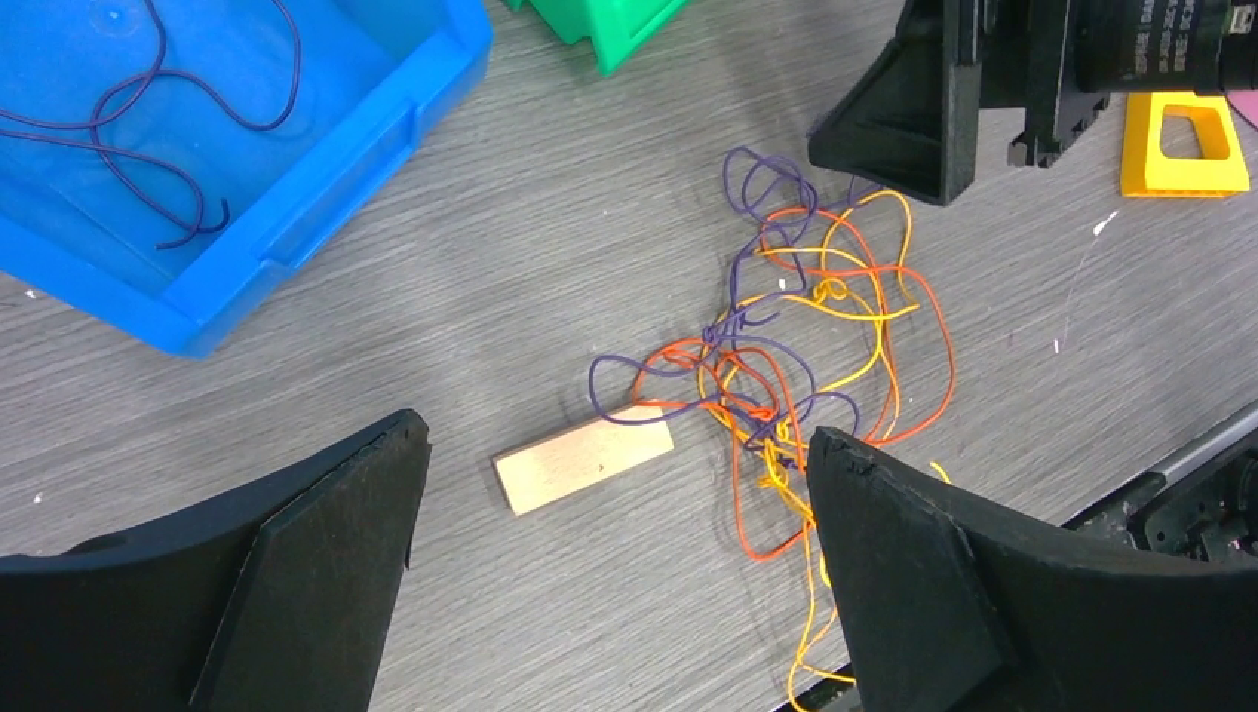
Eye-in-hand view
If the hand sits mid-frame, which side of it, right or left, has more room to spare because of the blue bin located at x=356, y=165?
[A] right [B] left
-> A
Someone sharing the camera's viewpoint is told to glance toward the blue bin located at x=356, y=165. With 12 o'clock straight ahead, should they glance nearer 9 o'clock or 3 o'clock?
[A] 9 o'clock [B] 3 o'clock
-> A
